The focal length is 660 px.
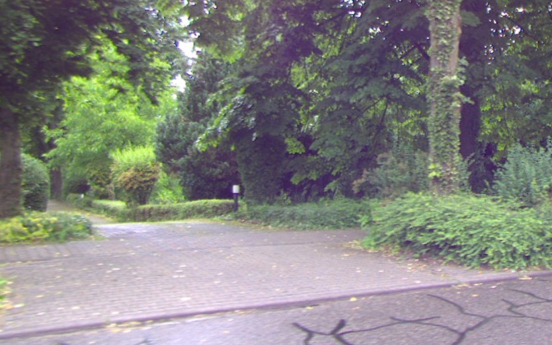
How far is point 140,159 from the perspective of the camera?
28991 millimetres

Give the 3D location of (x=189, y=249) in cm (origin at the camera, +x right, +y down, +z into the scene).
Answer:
(-121, 108, 997)

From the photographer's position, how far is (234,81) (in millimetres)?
15342

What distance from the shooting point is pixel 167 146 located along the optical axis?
25248 mm

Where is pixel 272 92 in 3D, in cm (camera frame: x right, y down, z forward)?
(-5, -190, 1641)

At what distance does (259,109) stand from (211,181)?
27.5 ft

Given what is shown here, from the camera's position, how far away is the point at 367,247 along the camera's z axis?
10.1 m

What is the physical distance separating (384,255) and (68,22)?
7846mm

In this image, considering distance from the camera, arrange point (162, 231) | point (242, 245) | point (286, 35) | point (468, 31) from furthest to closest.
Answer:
1. point (286, 35)
2. point (468, 31)
3. point (162, 231)
4. point (242, 245)

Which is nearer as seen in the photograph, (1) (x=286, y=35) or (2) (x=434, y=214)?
(2) (x=434, y=214)

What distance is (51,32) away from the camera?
13.3 meters

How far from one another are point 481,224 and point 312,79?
11.8 metres

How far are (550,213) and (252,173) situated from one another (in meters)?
9.32

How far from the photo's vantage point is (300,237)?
1156 centimetres

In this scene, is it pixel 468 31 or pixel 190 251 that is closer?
pixel 190 251

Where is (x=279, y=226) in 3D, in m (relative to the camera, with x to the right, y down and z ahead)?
(0.09, 0.98, 12.78)

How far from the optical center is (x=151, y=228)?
13.0 m

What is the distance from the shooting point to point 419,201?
9.83 metres

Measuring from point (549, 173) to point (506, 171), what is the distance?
67 cm

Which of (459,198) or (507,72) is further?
(507,72)

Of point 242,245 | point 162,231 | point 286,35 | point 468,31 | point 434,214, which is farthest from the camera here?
point 286,35

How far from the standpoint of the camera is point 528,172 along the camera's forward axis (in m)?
9.92

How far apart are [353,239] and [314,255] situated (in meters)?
1.96
